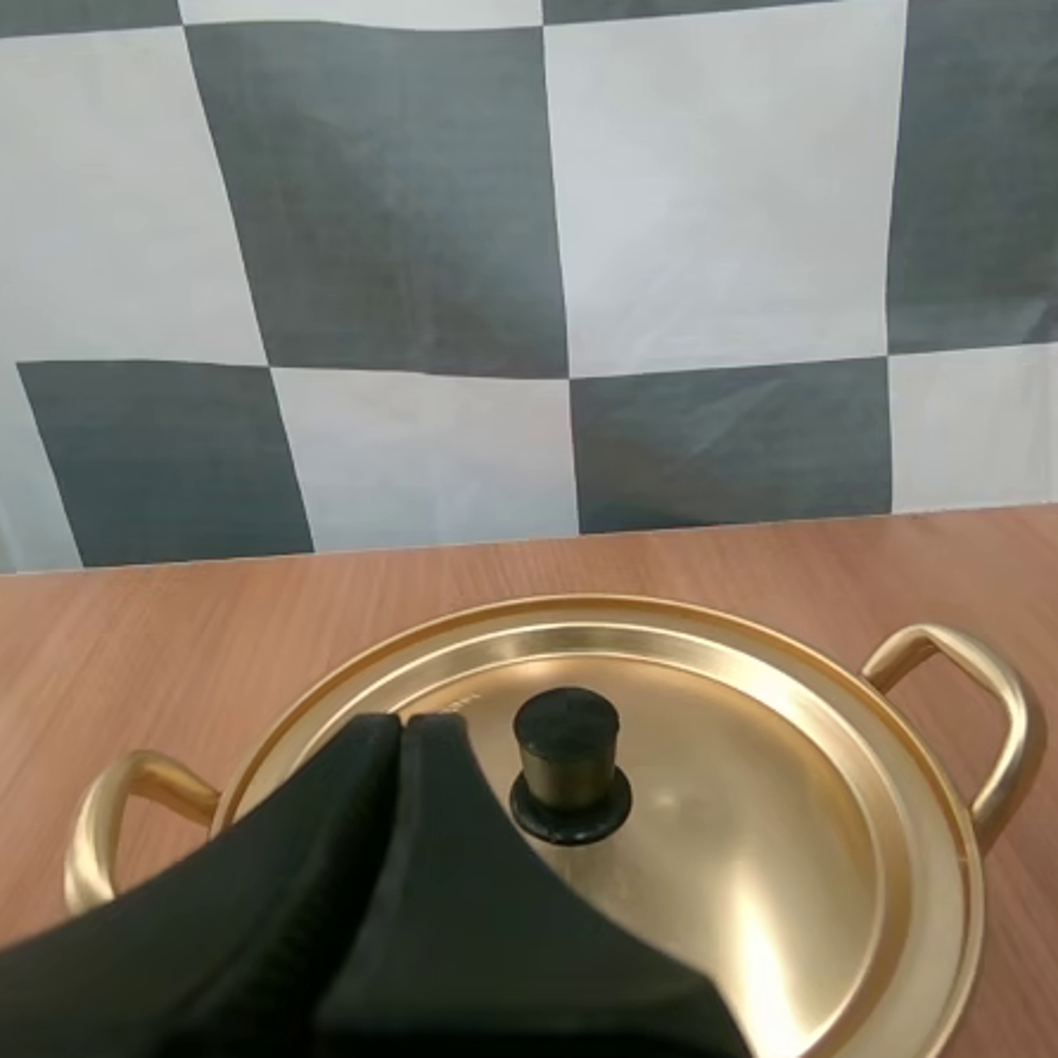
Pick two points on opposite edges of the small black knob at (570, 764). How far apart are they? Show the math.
Real size ≈ 3.3 cm
Edges: (570, 689), (570, 843)
Apparent size = 843 - 689 = 154 px
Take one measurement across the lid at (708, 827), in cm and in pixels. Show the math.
Real size ≈ 16.5 cm
Edges: (351, 663), (978, 952)
Apparent size = √((978 - 351)² + (952 - 663)²) = 690 px
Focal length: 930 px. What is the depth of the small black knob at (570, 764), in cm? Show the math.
Distance from the camera = focal length × real size / apparent size = 930 × 3.3 / 154 = 19.9 cm
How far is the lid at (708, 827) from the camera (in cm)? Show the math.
Distance from the camera = focal length × real size / apparent size = 930 × 16.5 / 690 = 22.2 cm
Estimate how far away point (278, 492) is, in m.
0.513
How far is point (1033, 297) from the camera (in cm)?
43.8
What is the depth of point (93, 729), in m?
0.361
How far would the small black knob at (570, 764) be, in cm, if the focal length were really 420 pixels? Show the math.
Distance from the camera = focal length × real size / apparent size = 420 × 3.3 / 154 = 9.0 cm
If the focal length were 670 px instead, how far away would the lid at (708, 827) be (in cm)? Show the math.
Distance from the camera = focal length × real size / apparent size = 670 × 16.5 / 690 = 16.0 cm
